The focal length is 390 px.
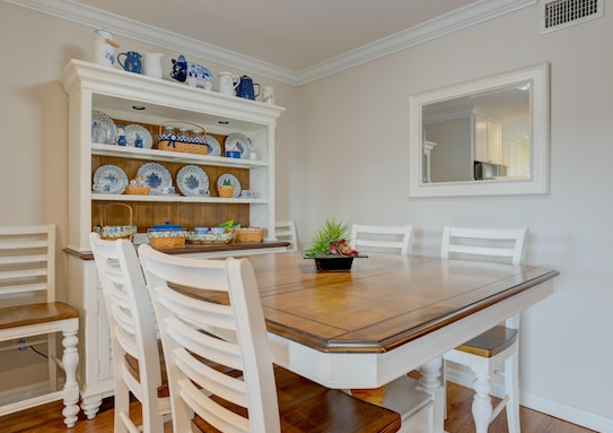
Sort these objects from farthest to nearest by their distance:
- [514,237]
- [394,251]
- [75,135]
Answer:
[394,251] → [75,135] → [514,237]

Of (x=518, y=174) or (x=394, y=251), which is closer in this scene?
(x=518, y=174)

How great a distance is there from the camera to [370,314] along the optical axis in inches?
38.9

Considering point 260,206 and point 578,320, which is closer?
point 578,320

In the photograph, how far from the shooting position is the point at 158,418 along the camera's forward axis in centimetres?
127

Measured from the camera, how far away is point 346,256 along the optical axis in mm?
1652

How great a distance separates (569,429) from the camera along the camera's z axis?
2095 millimetres

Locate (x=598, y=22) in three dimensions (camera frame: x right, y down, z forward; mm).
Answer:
(1545, -1026, 2067)

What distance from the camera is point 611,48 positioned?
6.65 ft

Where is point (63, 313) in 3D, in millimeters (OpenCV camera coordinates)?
(-1269, 507, 2059)

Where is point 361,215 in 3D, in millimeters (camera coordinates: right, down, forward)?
(462, -10, 3286)

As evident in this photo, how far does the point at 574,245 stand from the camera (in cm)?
216

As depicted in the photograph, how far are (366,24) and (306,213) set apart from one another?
1.74m

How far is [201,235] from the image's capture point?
2.77 m

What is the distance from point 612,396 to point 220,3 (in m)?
3.12

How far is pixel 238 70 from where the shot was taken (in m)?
3.35

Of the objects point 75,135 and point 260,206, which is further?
point 260,206

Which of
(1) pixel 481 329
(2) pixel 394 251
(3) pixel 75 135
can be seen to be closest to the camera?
(1) pixel 481 329

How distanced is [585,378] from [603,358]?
0.49 ft

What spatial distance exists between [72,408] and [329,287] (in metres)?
1.65

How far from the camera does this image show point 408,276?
156 centimetres

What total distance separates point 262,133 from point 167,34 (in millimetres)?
1002

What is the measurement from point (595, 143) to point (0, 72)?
3333 mm
